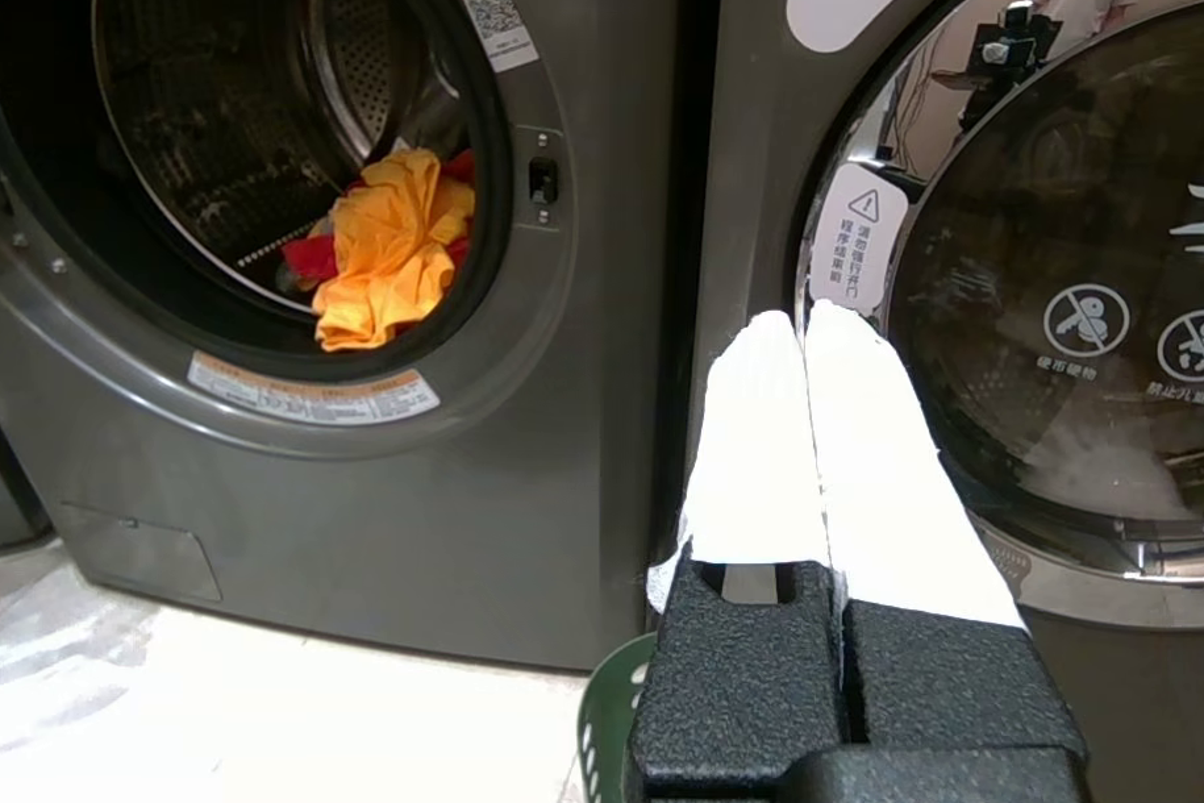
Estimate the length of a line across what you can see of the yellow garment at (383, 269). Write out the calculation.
Physical size ≈ 19.6 cm
Endpoints: (360, 348), (420, 151)
Size in the image = sqrt((420 - 360)^2 + (348 - 151)^2) = 206 px
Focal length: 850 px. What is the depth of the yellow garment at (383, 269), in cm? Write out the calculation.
Depth = focal length * physical size / size in the image = 850 * 19.6 / 206 = 80.9 cm
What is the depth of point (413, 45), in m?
1.128
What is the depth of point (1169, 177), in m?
0.506
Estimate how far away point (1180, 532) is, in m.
0.652
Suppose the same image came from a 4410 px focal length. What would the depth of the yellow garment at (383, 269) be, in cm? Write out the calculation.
Depth = focal length * physical size / size in the image = 4410 * 19.6 / 206 = 419.6 cm
